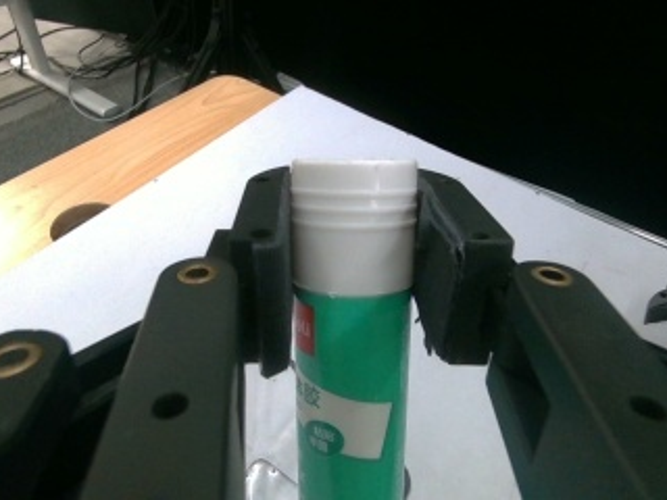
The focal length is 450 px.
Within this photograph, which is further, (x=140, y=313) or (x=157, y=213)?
(x=157, y=213)

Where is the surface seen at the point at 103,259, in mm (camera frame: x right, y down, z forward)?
(-146, 6, 281)

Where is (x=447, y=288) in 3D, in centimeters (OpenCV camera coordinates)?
(2.2, 0.7, 8.8)

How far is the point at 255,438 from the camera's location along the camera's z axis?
22.0cm

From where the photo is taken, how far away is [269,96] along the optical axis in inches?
18.32

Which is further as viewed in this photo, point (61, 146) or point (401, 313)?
point (61, 146)

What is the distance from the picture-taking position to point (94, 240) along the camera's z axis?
0.29 metres

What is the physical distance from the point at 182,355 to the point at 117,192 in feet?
1.08

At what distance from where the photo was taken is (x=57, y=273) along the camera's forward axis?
0.27 metres

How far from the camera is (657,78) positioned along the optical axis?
65.4cm

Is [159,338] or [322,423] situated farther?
[322,423]

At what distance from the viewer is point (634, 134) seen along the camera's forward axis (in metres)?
0.70

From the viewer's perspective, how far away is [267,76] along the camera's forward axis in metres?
1.28

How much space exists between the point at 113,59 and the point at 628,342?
75.37 inches

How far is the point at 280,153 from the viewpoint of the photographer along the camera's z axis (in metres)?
0.37

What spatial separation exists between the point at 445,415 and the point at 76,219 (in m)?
0.28

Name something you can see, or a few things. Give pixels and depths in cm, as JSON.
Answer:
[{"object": "white cap", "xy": [353, 215], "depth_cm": 9.8}, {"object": "green tube", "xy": [351, 365], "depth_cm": 10.4}]

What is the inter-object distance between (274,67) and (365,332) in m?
1.32
